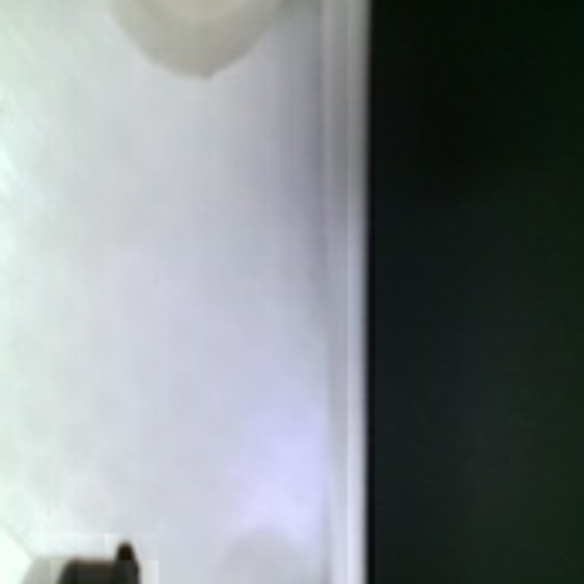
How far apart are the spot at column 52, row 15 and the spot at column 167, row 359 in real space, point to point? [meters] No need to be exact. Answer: It comes to 0.04 meters.
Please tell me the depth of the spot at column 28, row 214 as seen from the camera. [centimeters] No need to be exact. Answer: Roughly 11 centimeters.
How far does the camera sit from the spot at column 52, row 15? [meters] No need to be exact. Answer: About 0.11 meters.
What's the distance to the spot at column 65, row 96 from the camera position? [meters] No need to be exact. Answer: Around 0.11 meters.
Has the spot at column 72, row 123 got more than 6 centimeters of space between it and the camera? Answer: Yes.
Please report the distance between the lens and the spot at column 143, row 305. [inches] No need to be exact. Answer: I'd estimate 5 inches.
